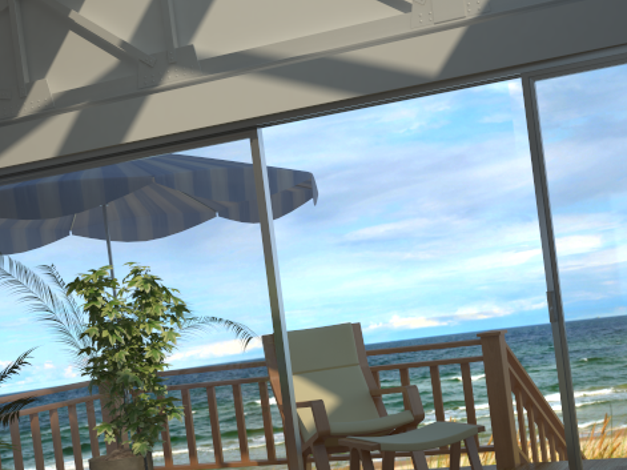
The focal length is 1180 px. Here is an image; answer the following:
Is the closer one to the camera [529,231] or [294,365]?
[294,365]

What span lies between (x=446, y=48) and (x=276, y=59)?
2.71 ft

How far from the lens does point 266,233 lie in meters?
5.49

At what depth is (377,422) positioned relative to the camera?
20.9ft

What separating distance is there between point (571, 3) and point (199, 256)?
2.08 m

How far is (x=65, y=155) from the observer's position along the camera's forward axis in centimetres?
585

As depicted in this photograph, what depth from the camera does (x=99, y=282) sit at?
15.7 feet

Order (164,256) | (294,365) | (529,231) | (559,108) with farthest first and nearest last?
(529,231) > (294,365) > (164,256) > (559,108)

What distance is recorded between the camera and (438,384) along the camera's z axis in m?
7.23

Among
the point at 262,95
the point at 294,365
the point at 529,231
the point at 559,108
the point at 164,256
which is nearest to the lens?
the point at 559,108

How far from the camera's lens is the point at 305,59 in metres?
5.40

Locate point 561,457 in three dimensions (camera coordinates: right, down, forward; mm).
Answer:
(1747, 1568, 8234)

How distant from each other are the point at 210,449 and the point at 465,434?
4.09 ft

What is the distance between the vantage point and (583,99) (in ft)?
15.9

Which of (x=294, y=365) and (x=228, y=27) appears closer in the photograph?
(x=228, y=27)

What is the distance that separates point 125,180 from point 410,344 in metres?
6.32

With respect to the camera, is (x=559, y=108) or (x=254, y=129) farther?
(x=254, y=129)

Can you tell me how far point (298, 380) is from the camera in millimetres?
6947

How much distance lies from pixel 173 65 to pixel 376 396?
8.08 ft

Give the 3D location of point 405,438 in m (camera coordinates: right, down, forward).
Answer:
(0.46, 1.02, 5.88)

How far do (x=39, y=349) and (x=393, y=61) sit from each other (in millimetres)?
2396

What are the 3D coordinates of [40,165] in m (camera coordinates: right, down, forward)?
(-1.37, -0.34, 5.95)

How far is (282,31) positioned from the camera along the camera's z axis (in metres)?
5.45
